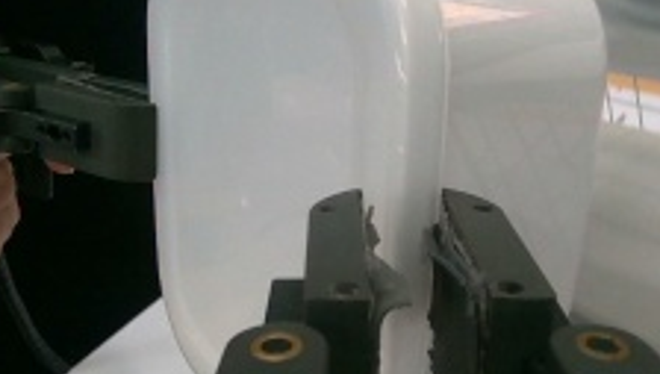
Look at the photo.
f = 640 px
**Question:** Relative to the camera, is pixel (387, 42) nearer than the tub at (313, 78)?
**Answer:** Yep.

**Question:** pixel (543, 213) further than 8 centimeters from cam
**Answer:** Yep.

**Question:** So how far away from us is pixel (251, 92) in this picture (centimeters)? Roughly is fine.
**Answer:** Approx. 16 centimeters.

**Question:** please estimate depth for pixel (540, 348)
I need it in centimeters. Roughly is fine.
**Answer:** Approx. 7 centimeters.

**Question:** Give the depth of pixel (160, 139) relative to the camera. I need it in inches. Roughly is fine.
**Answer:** Approx. 8 inches.

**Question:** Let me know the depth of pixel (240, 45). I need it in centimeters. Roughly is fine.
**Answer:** Approx. 16 centimeters.

